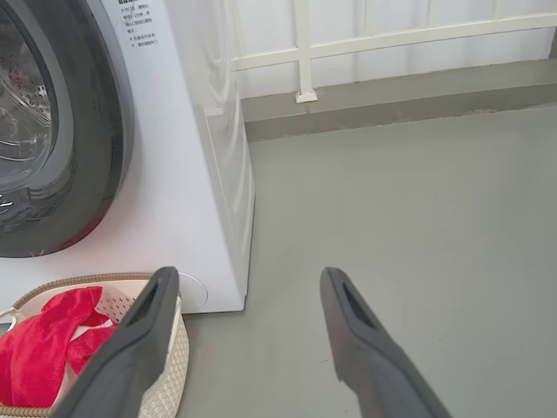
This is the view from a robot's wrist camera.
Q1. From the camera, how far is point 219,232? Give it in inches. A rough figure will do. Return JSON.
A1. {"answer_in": 21}

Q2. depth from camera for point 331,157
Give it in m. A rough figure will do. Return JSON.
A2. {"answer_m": 1.18}

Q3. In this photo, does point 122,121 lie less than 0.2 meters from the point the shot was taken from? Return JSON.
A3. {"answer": false}

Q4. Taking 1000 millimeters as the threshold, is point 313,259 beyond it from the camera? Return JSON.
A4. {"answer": false}

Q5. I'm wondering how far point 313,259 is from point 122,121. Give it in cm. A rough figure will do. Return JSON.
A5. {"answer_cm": 51}

